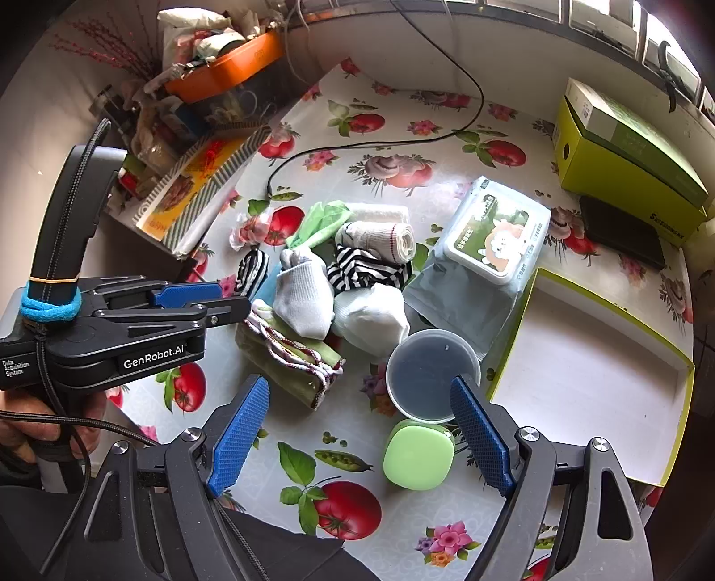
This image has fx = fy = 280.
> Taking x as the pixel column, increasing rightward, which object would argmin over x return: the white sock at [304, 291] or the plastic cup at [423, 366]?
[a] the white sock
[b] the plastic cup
a
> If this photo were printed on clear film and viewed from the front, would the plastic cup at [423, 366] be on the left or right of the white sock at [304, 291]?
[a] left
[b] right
b
